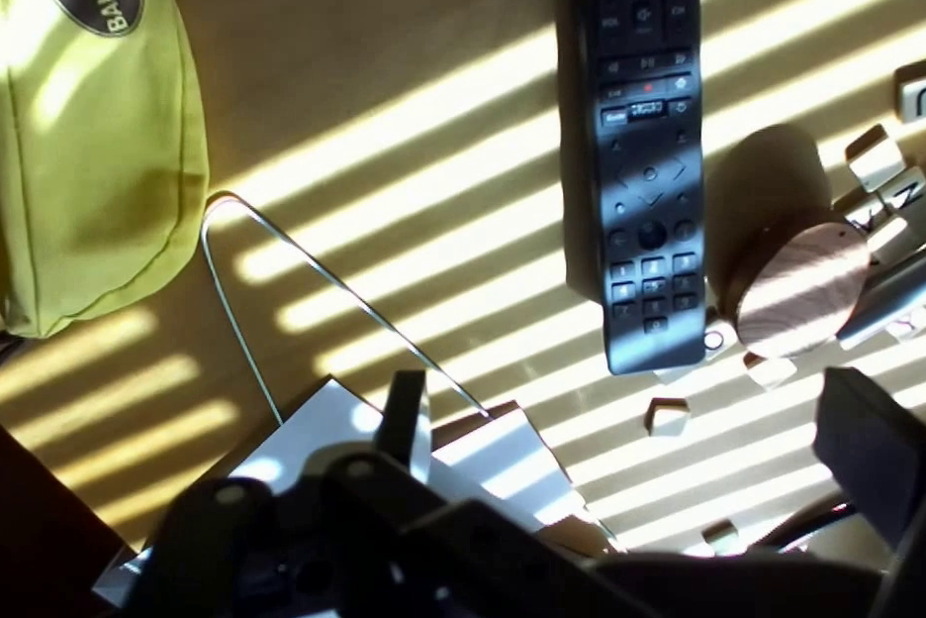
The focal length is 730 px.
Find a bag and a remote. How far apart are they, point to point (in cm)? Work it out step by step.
Bag: pixel (31, 33), depth ≈ 23.4 cm
Remote: pixel (637, 3), depth ≈ 26.2 cm
Gap across the image ≈ 20.2 cm
Depth gap = 26.2 - 23.4 = 2.8 cm
Total distance = sqrt(gap across the image^2 + depth gap^2) = sqrt(20.2^2 + 2.8^2) = 20.4 cm
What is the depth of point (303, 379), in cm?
35.8
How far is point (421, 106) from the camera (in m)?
0.294
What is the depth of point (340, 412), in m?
0.366
